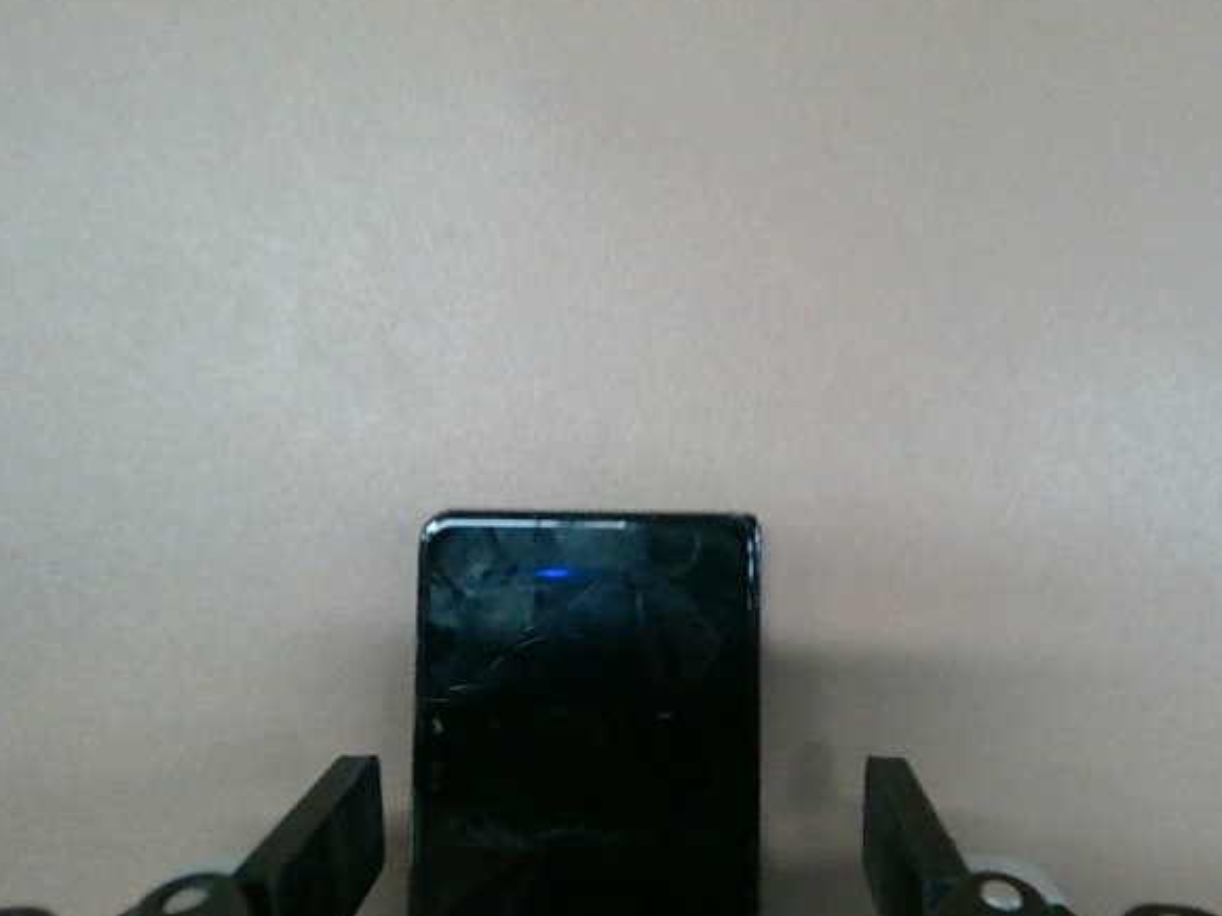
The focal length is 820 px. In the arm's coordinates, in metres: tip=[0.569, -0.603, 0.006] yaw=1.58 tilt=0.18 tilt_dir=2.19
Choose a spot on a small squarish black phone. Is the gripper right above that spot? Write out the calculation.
Small squarish black phone: pixel (587, 769)
Going straight down, the gripper lands at: (624, 776)
Offset right in the image ≈ -0.008 m
Offset up in the image ≈ 0.004 m
Image right, in the arm's axes = (cos(yaw), sin(yaw)) = (cos(1.58), sin(1.58)) = (-0.009, 1.000)
Image up, in the arm's axes = (-sin(yaw), cos(yaw)) = (-1.000, -0.009)
Move = offset right · image right + offset up · image up = -0.008 · (-0.009, 1.000) + 0.004 · (-1.000, -0.009) = (-0.004, -0.008) m
New position = tip + move = (0.569, -0.603) + (-0.004, -0.008) = (0.565, -0.611) m
Length of the move = √((-0.004)² + (-0.008)²) = 0.009 m
Lined up (within 0.02 m)? 0.009 < 0.02, so yes
